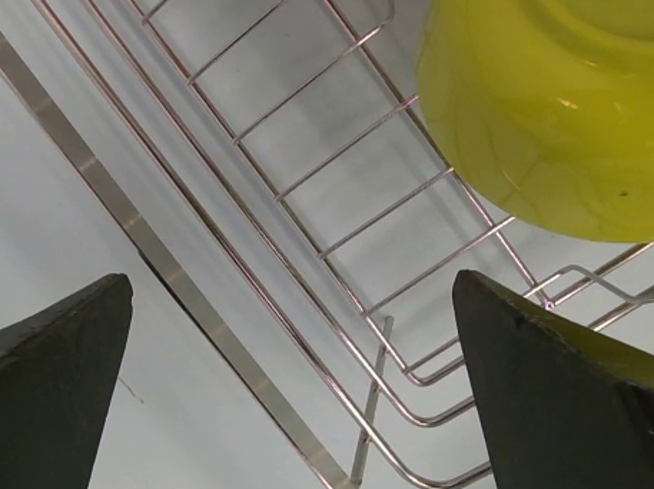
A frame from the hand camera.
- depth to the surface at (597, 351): 9.0 cm.
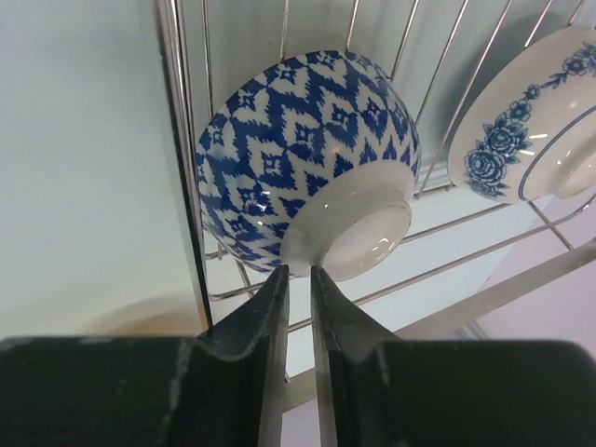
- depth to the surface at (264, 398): 6.7 cm.
